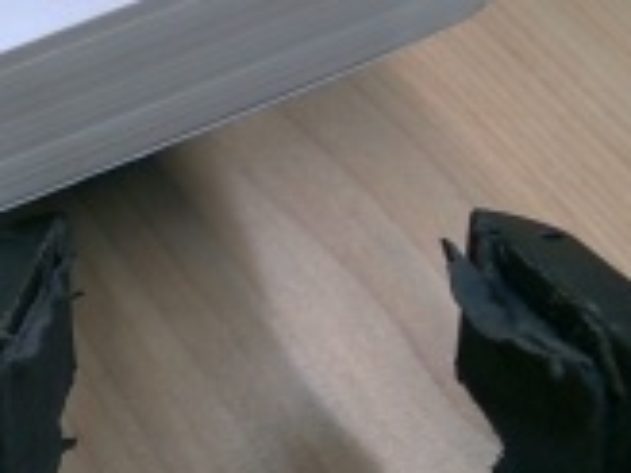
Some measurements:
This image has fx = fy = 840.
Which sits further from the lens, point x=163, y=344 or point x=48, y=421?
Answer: Point x=163, y=344
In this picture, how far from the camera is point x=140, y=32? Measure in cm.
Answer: 9.0 cm
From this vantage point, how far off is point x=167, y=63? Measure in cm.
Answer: 9.6 cm
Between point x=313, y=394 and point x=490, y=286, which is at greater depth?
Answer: Point x=313, y=394
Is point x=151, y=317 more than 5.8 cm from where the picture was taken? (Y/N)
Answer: Y
